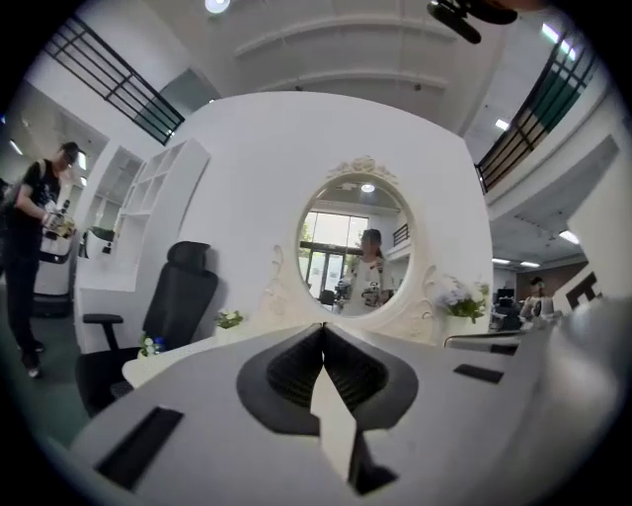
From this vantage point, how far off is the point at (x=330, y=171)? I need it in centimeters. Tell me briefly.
Depth: 59 centimetres.
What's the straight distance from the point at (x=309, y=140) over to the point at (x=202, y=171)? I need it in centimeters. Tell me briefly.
The distance is about 89 centimetres.
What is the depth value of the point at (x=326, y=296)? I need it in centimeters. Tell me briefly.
Around 54 centimetres.
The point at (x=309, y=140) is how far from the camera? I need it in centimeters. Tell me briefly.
Somewhere near 71 centimetres.
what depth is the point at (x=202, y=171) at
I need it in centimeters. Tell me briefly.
About 93 centimetres.
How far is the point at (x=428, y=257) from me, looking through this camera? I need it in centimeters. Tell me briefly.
I'd estimate 48 centimetres.
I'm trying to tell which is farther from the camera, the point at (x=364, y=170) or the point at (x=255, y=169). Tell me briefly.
Farther: the point at (x=255, y=169)
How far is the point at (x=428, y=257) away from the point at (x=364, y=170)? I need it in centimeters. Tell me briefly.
approx 43 centimetres
